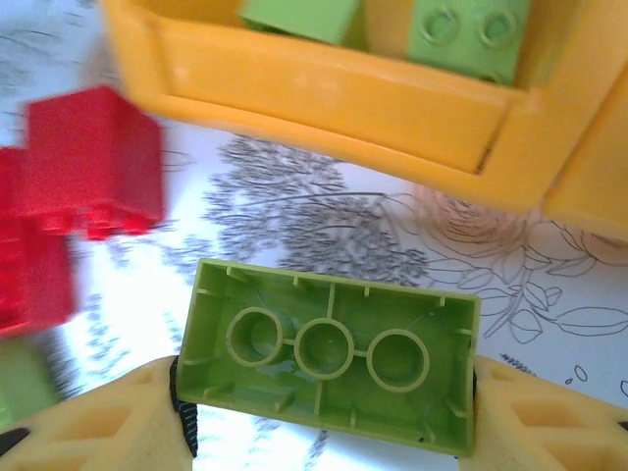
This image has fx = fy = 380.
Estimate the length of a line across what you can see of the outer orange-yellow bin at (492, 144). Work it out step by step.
Actual size: about 11.7 cm
Edges: (142, 105), (600, 105)
Apparent size = 600 - 142 = 458 px
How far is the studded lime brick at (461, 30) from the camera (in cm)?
10.4
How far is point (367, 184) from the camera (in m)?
0.129
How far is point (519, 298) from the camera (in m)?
0.115
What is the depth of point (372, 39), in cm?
13.0
